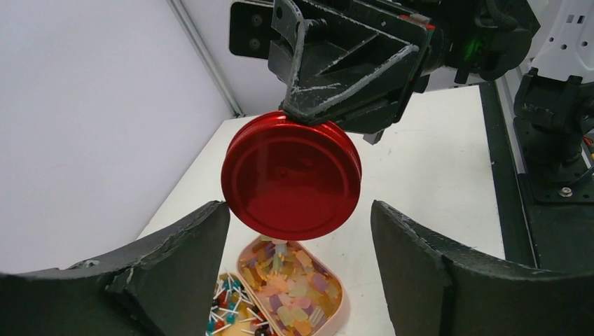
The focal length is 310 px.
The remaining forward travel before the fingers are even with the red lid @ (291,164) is 0.6 centimetres.
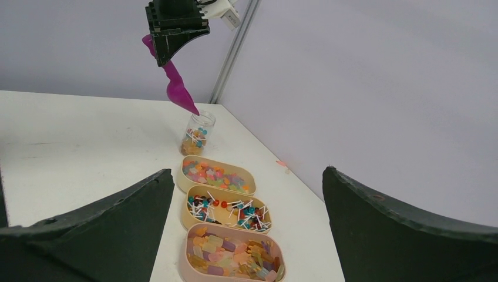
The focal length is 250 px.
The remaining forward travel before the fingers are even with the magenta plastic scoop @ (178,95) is 34.8 centimetres.
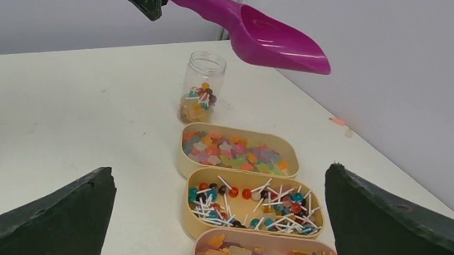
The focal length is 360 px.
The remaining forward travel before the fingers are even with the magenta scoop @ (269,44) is 21.1 centimetres.
